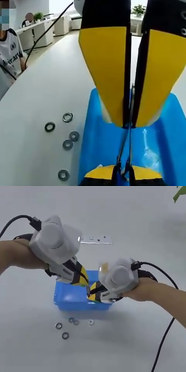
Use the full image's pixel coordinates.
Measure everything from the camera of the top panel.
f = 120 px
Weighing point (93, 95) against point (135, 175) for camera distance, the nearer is point (135, 175).
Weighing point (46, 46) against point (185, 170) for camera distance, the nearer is point (185, 170).
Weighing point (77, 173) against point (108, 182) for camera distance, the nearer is point (108, 182).
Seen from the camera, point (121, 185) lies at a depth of 4.2 inches.
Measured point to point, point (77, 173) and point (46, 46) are 138.6 inches apart.
